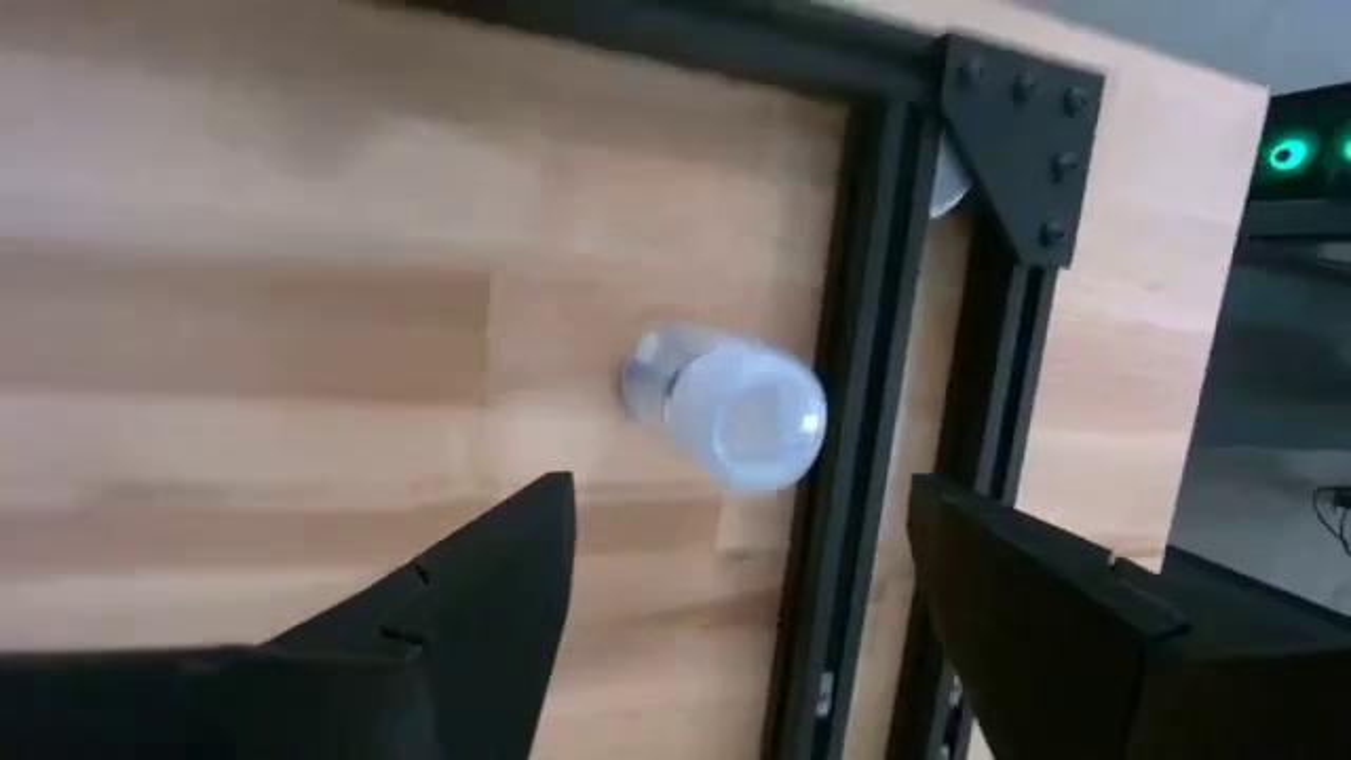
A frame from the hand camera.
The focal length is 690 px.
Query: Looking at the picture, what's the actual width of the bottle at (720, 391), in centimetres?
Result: about 3.0 cm
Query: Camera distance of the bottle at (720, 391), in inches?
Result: about 5.8 in
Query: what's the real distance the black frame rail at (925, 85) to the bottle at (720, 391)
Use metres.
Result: about 0.111 m
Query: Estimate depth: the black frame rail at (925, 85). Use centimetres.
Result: about 18.8 cm
